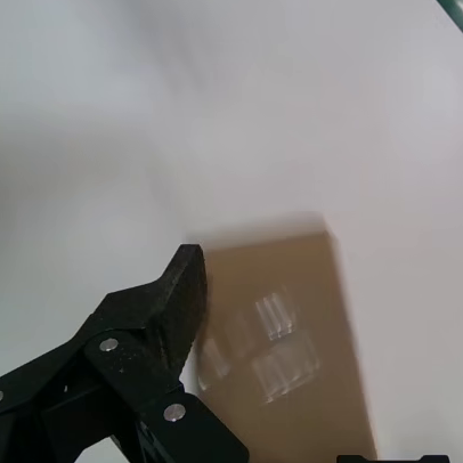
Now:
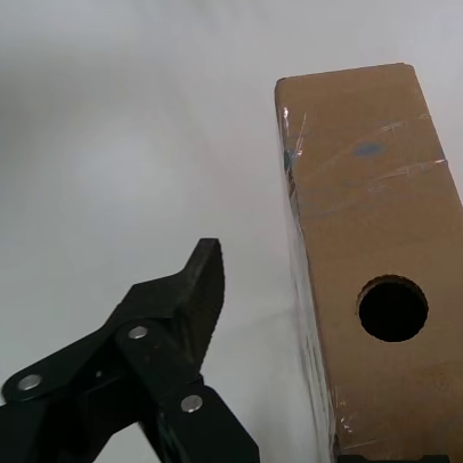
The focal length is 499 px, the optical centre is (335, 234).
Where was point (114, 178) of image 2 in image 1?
[97, 257]
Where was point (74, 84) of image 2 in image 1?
[63, 160]
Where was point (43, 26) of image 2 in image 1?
[37, 101]
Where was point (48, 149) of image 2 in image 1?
[33, 226]
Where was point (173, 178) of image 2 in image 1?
[156, 259]
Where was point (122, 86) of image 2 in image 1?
[110, 163]
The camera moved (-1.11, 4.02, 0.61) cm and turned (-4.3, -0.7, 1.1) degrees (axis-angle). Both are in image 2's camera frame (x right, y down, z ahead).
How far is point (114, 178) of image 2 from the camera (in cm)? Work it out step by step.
Same point in image 1: (97, 257)
Lens distortion: small
With the camera's turn undone = (97, 257) rotated by (4.3, 0.7, -1.1) degrees = (105, 224)
Shift in y = 224 − 178 = 46 px
Pixels from centre = 224 − 234 = -10 px
Depth = (focal length × move down − pixels from centre × move ahead) ÷ shift = (499 × 4.02 − (-10) × 0.61) ÷ 46 = (2005.98 − (-6.1)) ÷ 46 = 2012.08 ÷ 46 = 43.7 cm
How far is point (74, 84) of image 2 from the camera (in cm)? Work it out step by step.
Same point in image 1: (63, 160)
Lens distortion: small
With the camera's turn undone = (63, 160) rotated by (4.3, 0.7, -1.1) degrees = (65, 127)
Shift in y = 127 − 84 = 43 px
Pixels from centre = 127 − 234 = -107 px
Depth = (focal length × move down − pixels from centre × move ahead) ÷ shift = (499 × 4.02 − (-107) × 0.61) ÷ 43 = (2005.98 − (-65.27)) ÷ 43 = 2071.25 ÷ 43 = 48.2 cm
